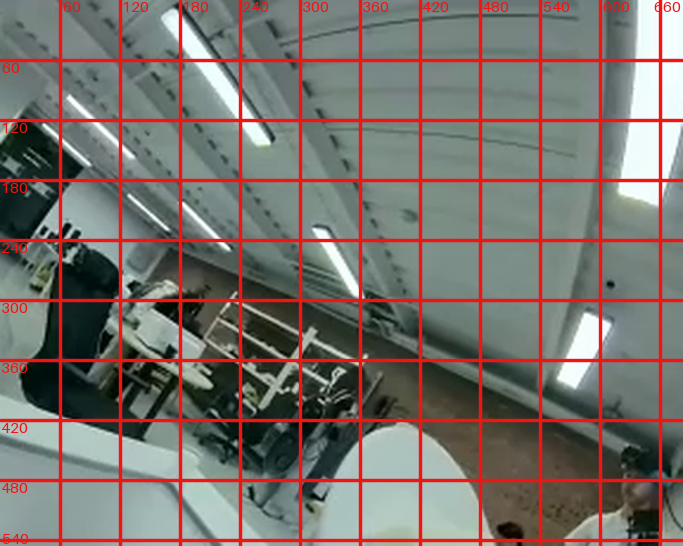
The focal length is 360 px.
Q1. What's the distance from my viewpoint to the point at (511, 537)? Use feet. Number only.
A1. 7.1

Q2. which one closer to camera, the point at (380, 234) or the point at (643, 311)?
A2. point at (643, 311)

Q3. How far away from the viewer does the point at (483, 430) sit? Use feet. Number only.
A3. 12.0

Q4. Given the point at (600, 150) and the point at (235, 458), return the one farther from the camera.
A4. point at (235, 458)

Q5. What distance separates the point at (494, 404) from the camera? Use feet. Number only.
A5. 12.5

